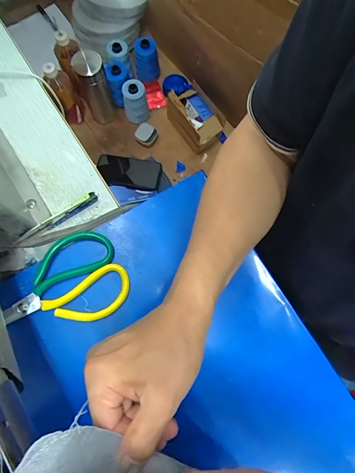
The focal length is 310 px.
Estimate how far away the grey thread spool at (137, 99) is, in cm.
85.8
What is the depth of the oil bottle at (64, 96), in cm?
82.8
